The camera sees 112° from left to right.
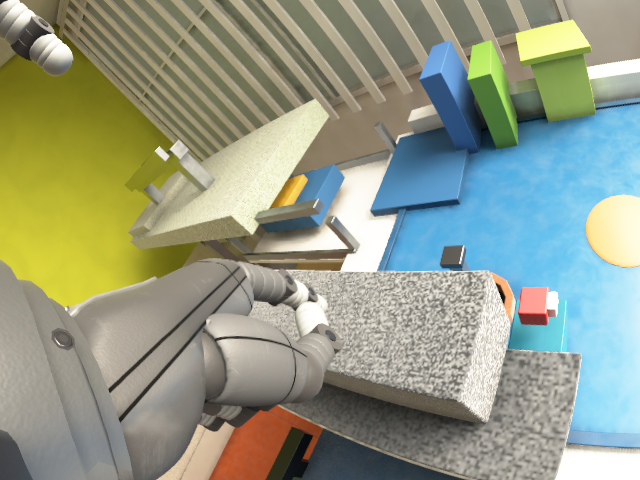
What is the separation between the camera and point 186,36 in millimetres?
1549

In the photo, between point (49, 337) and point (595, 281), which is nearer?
point (49, 337)

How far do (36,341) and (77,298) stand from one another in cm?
289.7

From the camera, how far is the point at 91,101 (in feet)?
7.279

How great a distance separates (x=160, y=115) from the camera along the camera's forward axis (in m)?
2.316

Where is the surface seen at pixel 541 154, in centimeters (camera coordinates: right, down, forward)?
(52.4, -20.2, 63.3)

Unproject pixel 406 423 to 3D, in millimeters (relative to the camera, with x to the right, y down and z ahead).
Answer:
(68, 143, 222)

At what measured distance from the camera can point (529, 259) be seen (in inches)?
20.37

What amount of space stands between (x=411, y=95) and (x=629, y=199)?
4.244 feet

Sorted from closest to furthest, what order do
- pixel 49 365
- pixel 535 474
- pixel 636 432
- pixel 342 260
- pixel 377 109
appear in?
pixel 49 365 → pixel 535 474 → pixel 636 432 → pixel 342 260 → pixel 377 109

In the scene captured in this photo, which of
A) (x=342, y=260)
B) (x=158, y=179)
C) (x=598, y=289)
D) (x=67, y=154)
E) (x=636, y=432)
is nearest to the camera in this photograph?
(x=636, y=432)

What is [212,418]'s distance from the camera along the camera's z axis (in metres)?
0.108

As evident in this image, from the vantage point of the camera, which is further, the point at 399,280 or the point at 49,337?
the point at 399,280

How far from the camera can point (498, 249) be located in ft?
1.892

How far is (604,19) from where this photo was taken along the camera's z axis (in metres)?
0.722

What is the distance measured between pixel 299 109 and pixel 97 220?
2.126 m

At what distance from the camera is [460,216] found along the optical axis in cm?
69.3

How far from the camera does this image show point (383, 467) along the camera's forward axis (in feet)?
2.035

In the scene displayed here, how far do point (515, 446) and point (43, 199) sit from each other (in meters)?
2.991

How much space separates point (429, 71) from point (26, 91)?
10.079 feet

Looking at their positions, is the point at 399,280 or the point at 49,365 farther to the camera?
the point at 399,280

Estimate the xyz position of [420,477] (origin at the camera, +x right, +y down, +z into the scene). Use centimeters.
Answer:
(21.7, 51.4, 55.5)
